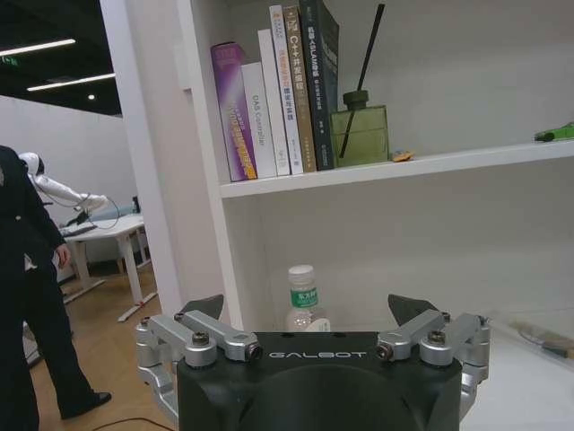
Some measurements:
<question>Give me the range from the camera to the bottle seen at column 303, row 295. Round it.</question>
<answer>~53 cm</answer>
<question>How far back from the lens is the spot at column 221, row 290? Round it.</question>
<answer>~80 cm</answer>
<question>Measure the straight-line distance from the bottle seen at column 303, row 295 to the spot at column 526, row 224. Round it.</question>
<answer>~48 cm</answer>
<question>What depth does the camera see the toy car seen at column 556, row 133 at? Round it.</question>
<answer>~50 cm</answer>
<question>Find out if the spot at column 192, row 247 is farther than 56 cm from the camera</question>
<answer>yes</answer>
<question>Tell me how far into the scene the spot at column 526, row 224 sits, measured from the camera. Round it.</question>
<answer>~69 cm</answer>
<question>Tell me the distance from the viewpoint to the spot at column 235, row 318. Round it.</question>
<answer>~53 cm</answer>
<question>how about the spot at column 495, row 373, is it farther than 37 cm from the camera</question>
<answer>yes</answer>
